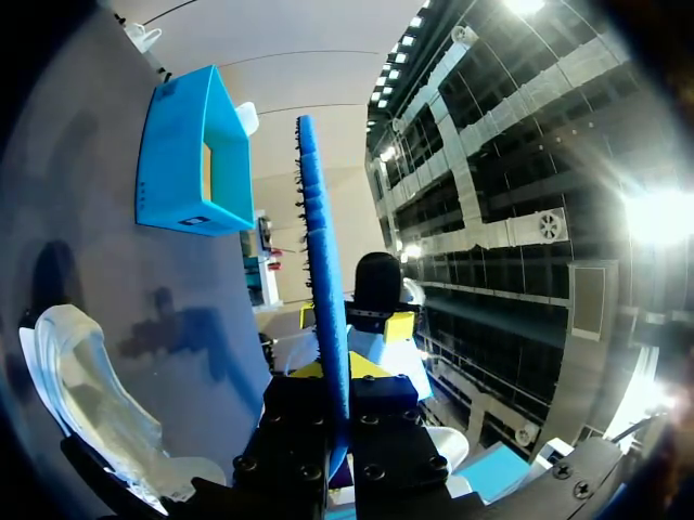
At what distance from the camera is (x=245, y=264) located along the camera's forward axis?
66.96 inches

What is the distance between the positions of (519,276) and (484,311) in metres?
1.157

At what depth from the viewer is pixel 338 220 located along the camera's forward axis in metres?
2.487

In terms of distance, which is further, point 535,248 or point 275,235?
point 535,248

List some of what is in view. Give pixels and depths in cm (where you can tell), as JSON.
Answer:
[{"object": "insole", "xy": [323, 271], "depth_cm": 5.7}, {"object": "shoe", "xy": [88, 402]}]

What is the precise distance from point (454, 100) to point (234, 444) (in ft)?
18.113

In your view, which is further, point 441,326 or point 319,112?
point 441,326

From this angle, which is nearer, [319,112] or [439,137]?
[319,112]

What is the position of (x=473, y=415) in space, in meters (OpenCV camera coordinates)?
(3.262, 3.813, 4.221)

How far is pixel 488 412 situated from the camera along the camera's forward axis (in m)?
3.753

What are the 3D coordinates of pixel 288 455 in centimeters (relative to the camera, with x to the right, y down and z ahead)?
(-1.6, 5.4, 4.7)

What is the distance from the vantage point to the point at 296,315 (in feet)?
7.260

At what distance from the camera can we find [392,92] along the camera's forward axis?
4.604 metres

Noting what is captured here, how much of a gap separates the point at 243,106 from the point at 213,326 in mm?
1506

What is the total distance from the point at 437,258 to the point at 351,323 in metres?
5.681

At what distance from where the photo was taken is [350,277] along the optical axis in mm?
2388

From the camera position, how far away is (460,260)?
4.758 metres

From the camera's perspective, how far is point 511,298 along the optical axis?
352.0 centimetres
